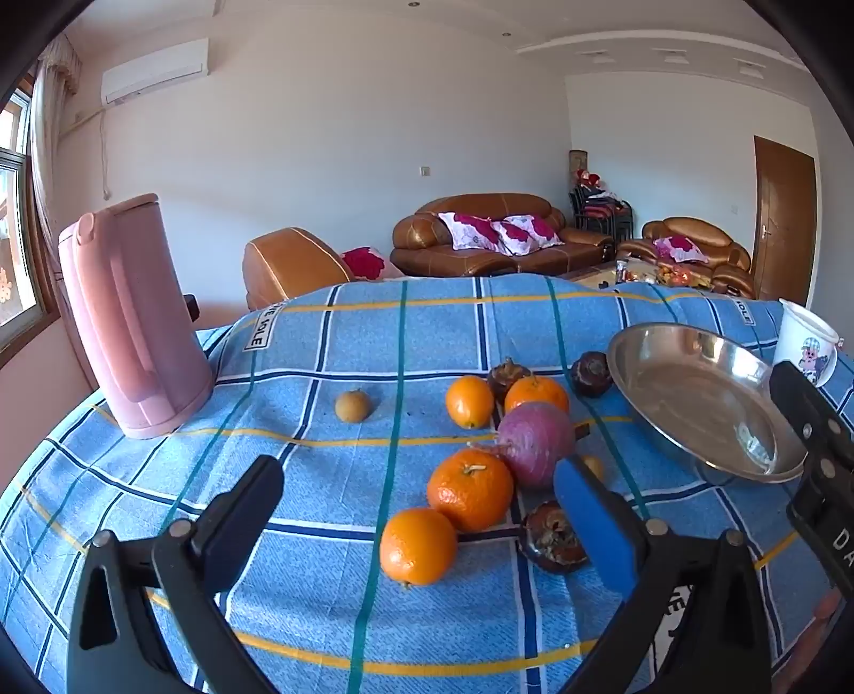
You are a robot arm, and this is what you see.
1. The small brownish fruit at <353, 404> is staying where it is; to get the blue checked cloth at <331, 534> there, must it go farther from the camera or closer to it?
farther
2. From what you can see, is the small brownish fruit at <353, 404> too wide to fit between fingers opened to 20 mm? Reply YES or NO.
YES
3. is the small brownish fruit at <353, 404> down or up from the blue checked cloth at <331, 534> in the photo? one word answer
up
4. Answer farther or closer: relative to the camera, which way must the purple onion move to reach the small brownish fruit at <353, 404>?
farther
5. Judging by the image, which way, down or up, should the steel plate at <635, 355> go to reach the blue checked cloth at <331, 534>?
down
